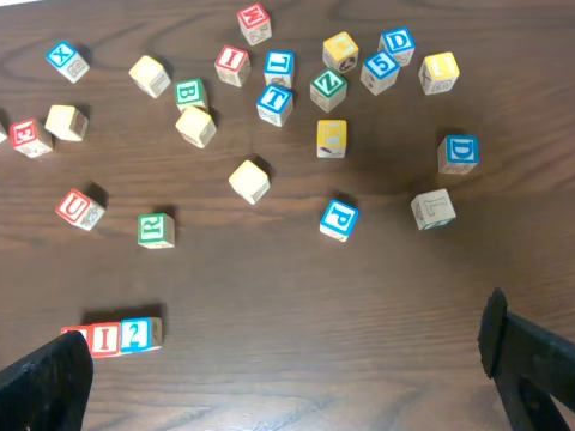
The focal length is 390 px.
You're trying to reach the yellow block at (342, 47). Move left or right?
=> right
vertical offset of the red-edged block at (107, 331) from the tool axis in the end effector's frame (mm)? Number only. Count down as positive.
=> 187
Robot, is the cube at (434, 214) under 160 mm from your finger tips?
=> no
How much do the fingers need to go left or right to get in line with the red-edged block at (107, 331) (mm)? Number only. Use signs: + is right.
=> -166
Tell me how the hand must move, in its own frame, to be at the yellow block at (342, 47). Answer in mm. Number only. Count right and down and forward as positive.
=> (69, -61, 403)
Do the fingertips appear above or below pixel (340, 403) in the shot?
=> above
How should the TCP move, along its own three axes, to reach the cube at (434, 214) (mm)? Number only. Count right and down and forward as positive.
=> (150, 86, 271)
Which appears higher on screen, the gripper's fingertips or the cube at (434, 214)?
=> the cube at (434, 214)
